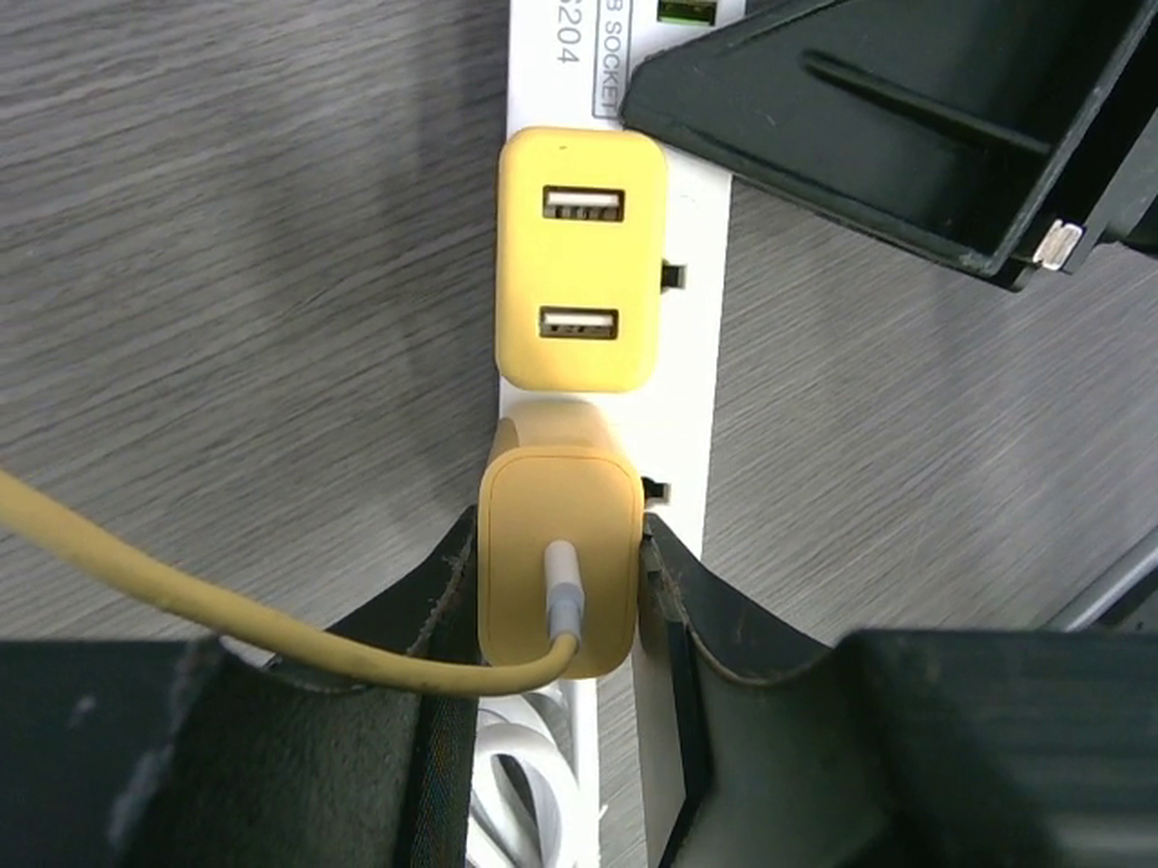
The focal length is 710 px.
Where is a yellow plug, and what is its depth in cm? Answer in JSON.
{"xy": [581, 190], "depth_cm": 12.7}
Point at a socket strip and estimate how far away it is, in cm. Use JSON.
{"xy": [576, 49], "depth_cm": 14.4}
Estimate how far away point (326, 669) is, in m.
0.07
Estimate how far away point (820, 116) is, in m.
0.14
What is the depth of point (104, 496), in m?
0.15
